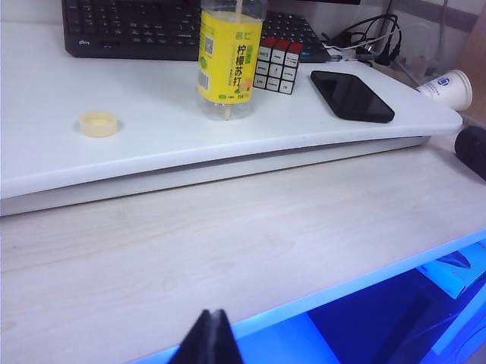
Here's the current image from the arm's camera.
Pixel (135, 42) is 2 centimetres above the table.
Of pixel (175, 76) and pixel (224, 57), pixel (175, 76) is lower.
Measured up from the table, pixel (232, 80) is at 5 centimetres.
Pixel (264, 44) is 6 centimetres above the table.
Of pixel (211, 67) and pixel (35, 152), pixel (35, 152) is lower.
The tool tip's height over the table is 10 centimetres.
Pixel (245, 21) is 11 centimetres above the table.
